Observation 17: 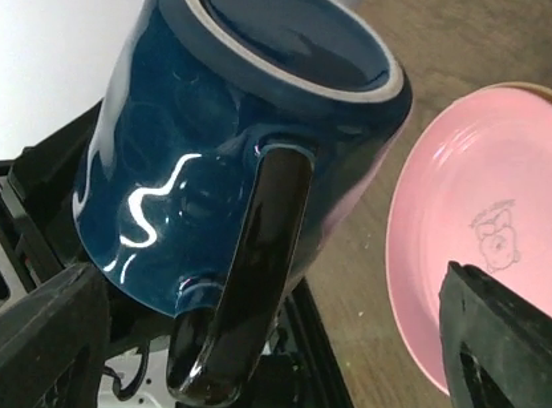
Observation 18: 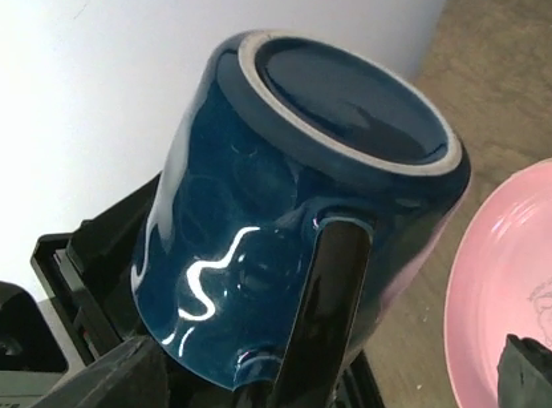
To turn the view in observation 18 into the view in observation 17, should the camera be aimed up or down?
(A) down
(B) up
(A)
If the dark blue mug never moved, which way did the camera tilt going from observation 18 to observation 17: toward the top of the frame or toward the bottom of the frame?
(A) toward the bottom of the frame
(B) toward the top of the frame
(A)
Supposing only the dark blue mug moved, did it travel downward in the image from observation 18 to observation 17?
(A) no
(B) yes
(A)
